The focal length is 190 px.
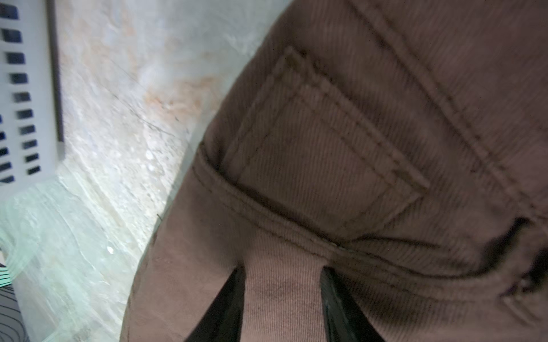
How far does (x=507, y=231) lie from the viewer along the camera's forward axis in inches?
2.70

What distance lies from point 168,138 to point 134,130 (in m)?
0.028

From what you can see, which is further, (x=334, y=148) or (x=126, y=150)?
(x=126, y=150)

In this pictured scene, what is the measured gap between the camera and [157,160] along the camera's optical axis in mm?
119

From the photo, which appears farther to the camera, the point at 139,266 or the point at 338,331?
the point at 139,266

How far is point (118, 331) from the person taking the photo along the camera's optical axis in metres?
0.230

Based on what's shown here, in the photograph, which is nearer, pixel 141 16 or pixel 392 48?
pixel 392 48

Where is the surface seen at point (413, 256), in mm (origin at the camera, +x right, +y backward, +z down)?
(54, -79, 34)

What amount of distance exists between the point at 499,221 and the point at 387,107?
0.178 ft

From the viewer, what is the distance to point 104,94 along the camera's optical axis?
120 mm

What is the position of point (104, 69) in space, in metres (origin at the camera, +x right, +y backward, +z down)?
(-0.104, -0.113, -0.055)

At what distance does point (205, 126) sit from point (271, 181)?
4.4cm

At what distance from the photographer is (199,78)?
9.2 cm

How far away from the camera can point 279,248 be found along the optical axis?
0.320ft

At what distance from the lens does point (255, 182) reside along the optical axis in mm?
93

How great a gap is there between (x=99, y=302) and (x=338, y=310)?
0.300 metres

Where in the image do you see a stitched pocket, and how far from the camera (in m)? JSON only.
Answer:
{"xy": [320, 166], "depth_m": 0.081}

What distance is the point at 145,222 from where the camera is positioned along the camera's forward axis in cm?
14.4
